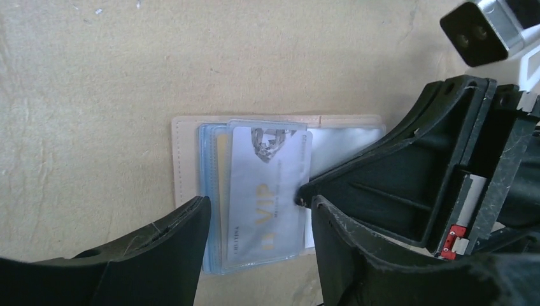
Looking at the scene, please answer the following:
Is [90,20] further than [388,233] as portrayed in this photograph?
No

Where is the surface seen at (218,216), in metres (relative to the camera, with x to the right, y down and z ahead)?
(-0.035, 0.038, 0.171)

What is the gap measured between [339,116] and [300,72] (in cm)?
4.7

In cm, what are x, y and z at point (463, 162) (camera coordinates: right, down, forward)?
(10.5, 0.4, 14.9)

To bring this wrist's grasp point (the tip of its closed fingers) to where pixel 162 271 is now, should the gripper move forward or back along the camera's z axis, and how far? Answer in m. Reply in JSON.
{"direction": "back", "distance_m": 0.065}

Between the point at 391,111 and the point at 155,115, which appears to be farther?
the point at 391,111

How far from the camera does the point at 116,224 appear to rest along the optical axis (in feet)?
0.503

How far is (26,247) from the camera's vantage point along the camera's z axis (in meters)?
0.137

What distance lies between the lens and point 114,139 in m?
0.149

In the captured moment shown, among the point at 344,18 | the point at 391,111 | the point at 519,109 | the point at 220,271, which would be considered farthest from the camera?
the point at 391,111

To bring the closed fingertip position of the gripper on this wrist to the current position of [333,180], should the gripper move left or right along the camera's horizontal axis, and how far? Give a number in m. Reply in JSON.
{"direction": "right", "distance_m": 0.046}

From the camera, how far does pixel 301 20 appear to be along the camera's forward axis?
193 millimetres

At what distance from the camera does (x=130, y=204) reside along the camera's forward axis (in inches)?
6.13

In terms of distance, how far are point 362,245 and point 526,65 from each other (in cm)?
15.7

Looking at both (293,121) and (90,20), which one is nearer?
(90,20)

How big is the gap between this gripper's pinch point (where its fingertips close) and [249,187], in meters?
0.027

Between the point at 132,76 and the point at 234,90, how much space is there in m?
0.058

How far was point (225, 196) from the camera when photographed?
0.171 m

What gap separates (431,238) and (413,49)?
170 millimetres

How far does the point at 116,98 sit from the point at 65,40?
3.5 centimetres

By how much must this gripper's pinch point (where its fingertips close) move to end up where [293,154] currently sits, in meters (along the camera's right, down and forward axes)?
(0.020, -0.026, 0.032)

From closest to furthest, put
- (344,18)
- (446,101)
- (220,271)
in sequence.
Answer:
(446,101)
(220,271)
(344,18)

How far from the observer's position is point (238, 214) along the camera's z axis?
0.174 m

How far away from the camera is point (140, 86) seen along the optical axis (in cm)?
15.3

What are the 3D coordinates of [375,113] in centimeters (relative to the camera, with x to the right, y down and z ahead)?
(8.5, -3.6, 22.9)

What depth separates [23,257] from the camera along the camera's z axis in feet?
0.449

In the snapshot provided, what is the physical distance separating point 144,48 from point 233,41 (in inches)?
2.07
